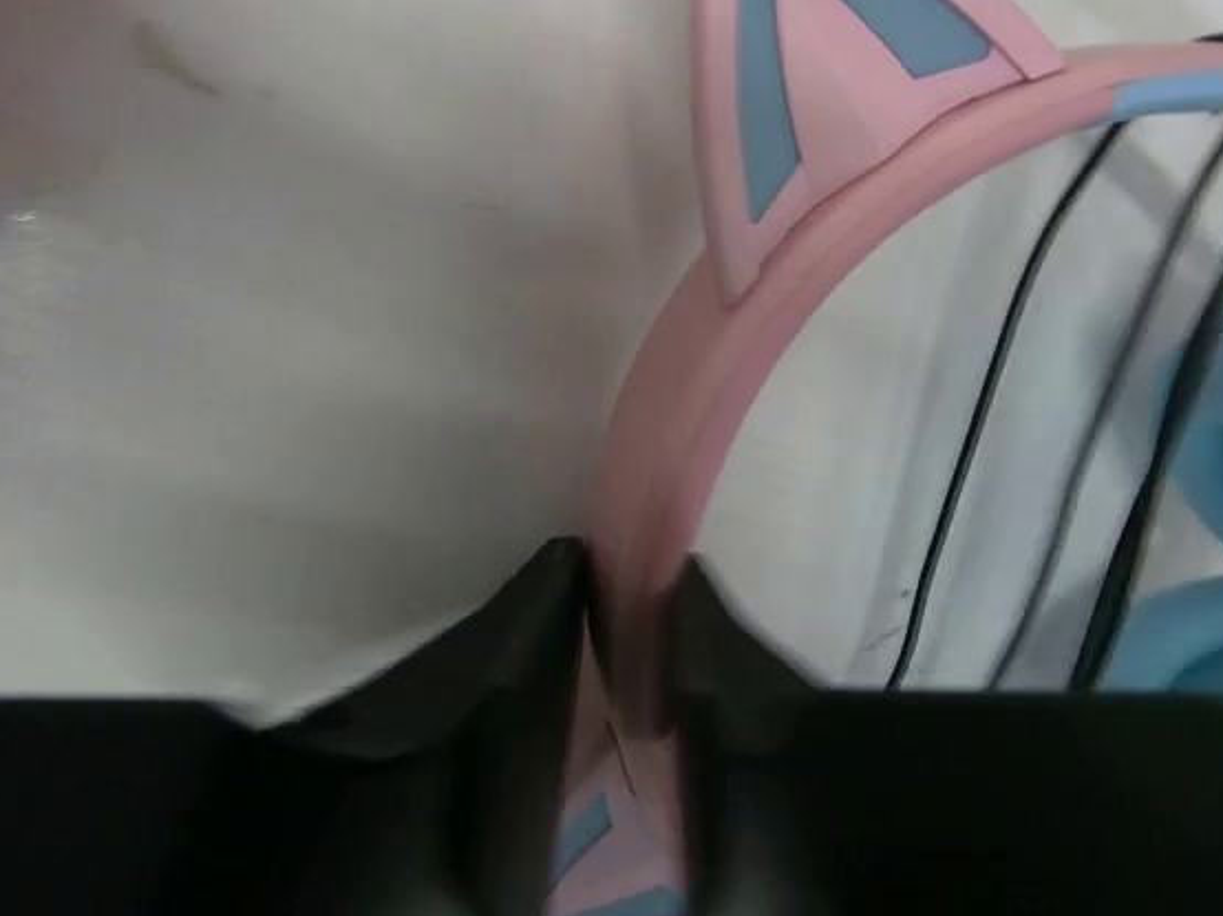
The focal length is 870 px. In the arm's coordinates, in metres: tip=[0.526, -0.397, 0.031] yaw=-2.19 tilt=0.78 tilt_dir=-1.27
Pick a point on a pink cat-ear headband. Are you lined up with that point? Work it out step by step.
Pink cat-ear headband: at (709, 347)
Spot straight below the gripper: (598, 547)
Error right in the image ≈ -0.002 m
Error up in the image ≈ 0.041 m
Image right, in the arm's axes = (cos(yaw), sin(yaw)) = (cos(-2.19), sin(-2.19)) = (-0.580, -0.814)
Image up, in the arm's axes = (-sin(yaw), cos(yaw)) = (0.814, -0.580)
Move = error right × image right + error up × image up = -0.002 × (-0.580, -0.814) + 0.041 × (0.814, -0.580) = (0.035, -0.022) m
New position = tip + move = (0.526, -0.397) + (0.035, -0.022) = (0.561, -0.419) m
Distance to move = √(0.035² + (-0.022)²) = 0.041 m
Lined up (within 0.02 m)? 0.041 ≥ 0.02, so no
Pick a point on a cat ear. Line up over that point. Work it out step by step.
Cat ear: at (831, 60)
Spot straight below the gripper: (598, 547)
Error right in the image ≈ 0.009 m
Error up in the image ≈ 0.075 m
Image right, in the arm's axes = (cos(yaw), sin(yaw)) = (cos(-2.19), sin(-2.19)) = (-0.580, -0.814)
Image up, in the arm's axes = (-sin(yaw), cos(yaw)) = (0.814, -0.580)
Move = error right × image right + error up × image up = 0.009 × (-0.580, -0.814) + 0.075 × (0.814, -0.580) = (0.056, -0.051) m
New position = tip + move = (0.526, -0.397) + (0.056, -0.051) = (0.582, -0.448) m
Distance to move = √(0.056² + (-0.051)²) = 0.076 m
Lined up before the move (within 0.02 m)? 0.076 ≥ 0.02, so no
